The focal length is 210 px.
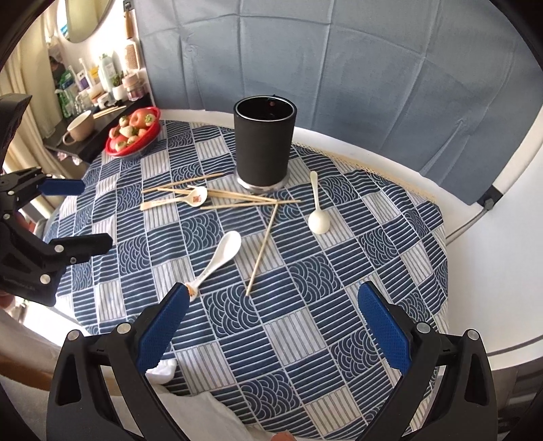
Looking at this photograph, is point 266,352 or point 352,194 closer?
point 266,352

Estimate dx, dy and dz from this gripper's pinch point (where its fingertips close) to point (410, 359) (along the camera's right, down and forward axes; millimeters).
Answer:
(51, 13, -77)

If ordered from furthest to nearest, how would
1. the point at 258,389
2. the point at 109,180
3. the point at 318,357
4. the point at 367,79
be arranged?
1. the point at 109,180
2. the point at 367,79
3. the point at 318,357
4. the point at 258,389

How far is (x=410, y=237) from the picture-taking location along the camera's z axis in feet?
1.242

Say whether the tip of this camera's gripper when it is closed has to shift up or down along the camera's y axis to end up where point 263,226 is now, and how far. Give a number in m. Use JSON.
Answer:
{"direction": "up", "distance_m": 0.035}

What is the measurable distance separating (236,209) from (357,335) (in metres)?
0.311

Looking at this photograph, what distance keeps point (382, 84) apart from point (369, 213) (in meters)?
0.303

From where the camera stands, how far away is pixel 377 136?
460mm

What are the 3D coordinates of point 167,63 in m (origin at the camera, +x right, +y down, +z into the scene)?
(-0.324, -0.506, 0.444)

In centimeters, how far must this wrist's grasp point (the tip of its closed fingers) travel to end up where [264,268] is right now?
21.0

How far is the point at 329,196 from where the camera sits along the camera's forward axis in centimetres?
42.0

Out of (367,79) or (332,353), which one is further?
(367,79)

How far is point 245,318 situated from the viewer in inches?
11.58

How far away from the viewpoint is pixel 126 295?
0.289 metres

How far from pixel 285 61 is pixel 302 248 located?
0.428 meters

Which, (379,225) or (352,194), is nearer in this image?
(379,225)

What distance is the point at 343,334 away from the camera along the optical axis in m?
0.284

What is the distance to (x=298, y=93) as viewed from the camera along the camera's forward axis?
44.6 centimetres

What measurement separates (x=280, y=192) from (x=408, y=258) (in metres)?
0.301

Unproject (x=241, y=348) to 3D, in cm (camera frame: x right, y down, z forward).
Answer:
(-4.4, 18.1, 26.9)

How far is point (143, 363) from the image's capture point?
5.6 cm

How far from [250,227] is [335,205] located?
0.583 ft

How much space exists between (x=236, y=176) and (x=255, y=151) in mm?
111

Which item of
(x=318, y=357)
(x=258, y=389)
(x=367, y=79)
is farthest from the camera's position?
(x=367, y=79)

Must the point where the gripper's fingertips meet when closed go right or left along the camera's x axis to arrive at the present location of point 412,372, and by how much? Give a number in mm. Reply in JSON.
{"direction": "right", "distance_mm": 45}

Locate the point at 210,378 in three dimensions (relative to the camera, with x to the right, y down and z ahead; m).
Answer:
(-0.089, 0.226, 0.240)

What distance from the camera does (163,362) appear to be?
24.0 centimetres
